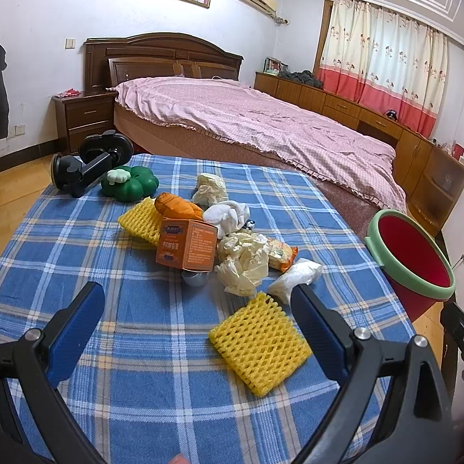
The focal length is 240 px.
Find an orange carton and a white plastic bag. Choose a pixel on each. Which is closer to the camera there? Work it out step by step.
Orange carton: at (187, 242), depth ≈ 22.4 cm
White plastic bag: at (302, 272), depth ≈ 24.9 cm
Compare the depths: 22.4 < 24.9
Closer to the camera: orange carton
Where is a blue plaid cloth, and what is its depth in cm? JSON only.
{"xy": [149, 391], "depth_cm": 15.5}
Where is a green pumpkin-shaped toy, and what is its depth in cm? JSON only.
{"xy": [125, 183], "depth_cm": 35.4}
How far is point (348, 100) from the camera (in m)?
2.343
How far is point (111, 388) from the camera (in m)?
0.151
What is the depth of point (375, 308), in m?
0.236
